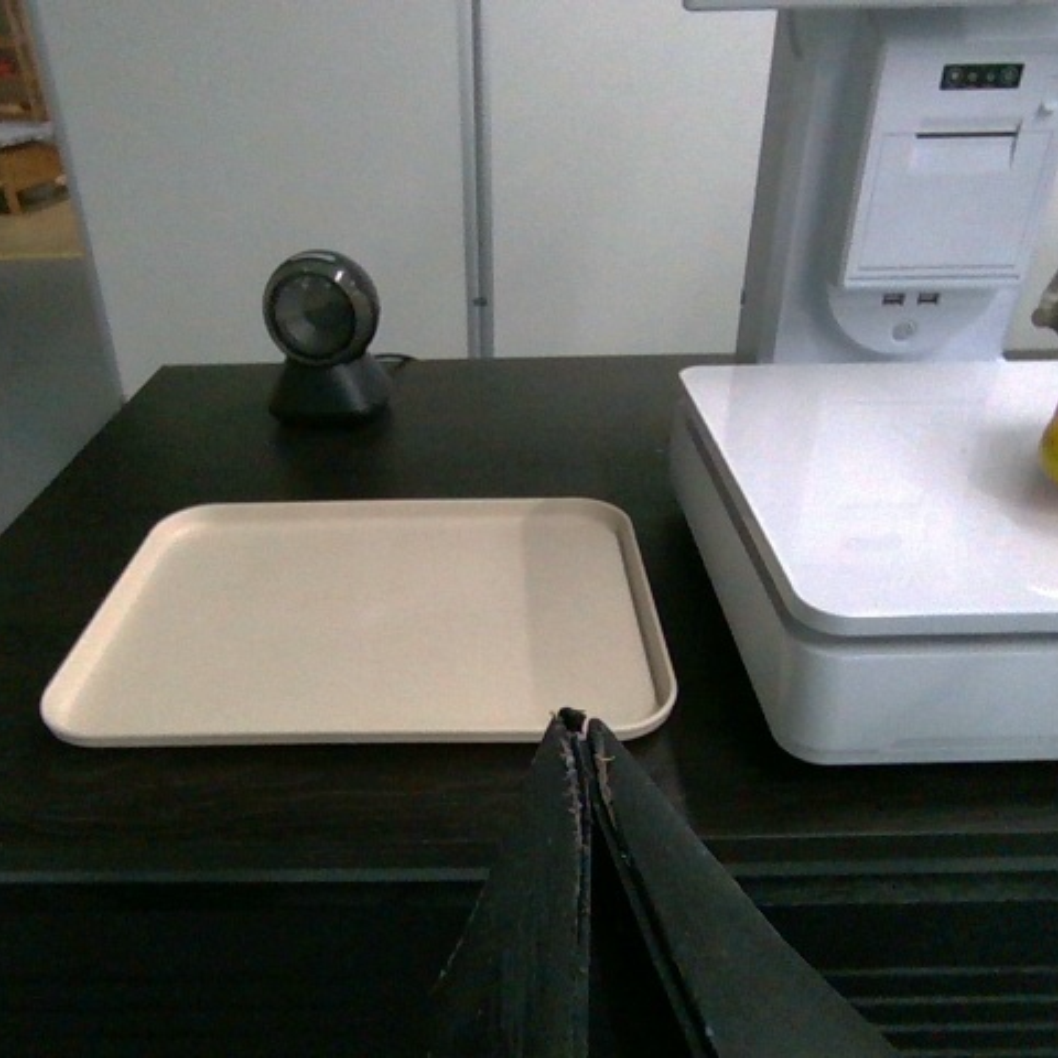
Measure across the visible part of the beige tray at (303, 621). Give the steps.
Real size ≈ 30.6 cm
Edge pixels: (90, 625), (656, 617)
Size in the image = √((656 − 90)² + (625 − 617)²) = 566 px
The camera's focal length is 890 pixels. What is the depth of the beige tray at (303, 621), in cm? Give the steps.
Depth = focal length × real size / size in the image = 890 × 30.6 / 566 = 48.1 cm
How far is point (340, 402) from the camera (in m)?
0.725
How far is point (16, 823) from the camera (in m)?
0.378
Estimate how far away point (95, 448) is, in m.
0.709
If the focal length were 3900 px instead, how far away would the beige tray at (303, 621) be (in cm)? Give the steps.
Depth = focal length × real size / size in the image = 3900 × 30.6 / 566 = 210.8 cm
